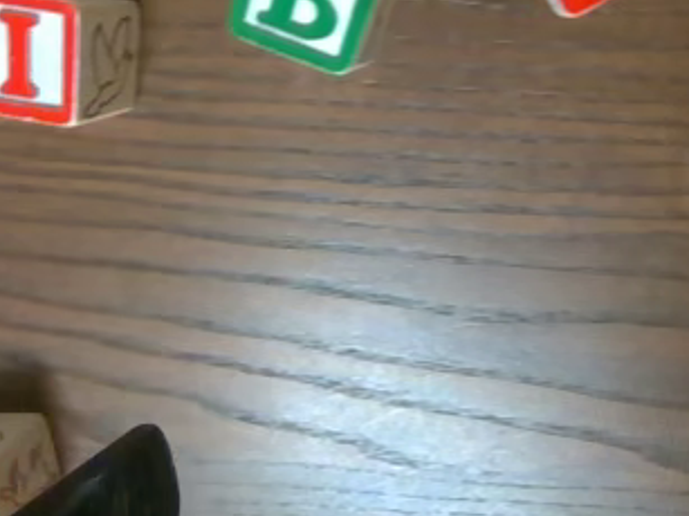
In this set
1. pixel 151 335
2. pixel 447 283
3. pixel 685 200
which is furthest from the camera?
pixel 151 335

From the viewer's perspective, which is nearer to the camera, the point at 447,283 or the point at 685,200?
the point at 685,200

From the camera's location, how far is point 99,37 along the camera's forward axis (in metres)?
0.182

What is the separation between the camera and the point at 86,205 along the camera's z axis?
8.70 inches

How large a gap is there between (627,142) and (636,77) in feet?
0.056

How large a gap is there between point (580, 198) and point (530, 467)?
0.085 metres

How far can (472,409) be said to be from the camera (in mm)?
218

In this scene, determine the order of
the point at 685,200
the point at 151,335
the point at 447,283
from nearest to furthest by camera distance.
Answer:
the point at 685,200, the point at 447,283, the point at 151,335

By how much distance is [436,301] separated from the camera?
0.684 ft

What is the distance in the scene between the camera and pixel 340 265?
211 millimetres

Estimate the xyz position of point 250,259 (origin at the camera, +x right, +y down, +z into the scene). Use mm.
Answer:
(-26, 0, 216)

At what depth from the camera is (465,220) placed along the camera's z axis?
0.199 m

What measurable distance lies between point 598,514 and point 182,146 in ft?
0.542

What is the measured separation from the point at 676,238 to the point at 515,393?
0.065 m

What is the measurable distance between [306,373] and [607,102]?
0.117 meters

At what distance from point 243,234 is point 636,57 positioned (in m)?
0.118

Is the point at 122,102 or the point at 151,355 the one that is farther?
the point at 151,355

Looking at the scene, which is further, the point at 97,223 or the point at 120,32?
the point at 97,223

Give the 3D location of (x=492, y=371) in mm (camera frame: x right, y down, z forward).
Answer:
(44, 33, 212)

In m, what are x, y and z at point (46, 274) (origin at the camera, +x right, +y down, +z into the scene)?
(-0.088, 0.004, 0.232)

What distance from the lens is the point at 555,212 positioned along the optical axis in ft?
0.633

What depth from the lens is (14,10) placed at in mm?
174

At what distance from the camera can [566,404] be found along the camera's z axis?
211 mm
